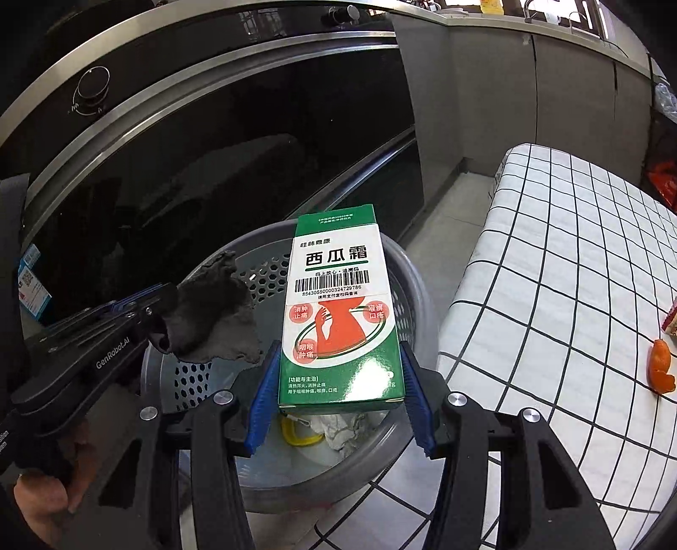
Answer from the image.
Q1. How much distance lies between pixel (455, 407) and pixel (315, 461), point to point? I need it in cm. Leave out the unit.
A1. 34.4

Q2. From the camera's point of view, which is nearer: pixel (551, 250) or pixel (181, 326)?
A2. pixel (181, 326)

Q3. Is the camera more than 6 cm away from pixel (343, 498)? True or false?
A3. true

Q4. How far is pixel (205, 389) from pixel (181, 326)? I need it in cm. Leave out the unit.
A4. 14.7

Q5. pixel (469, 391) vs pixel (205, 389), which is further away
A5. pixel (205, 389)

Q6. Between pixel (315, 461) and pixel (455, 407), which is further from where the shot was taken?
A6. pixel (315, 461)

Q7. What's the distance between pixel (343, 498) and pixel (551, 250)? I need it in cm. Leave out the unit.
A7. 26.2

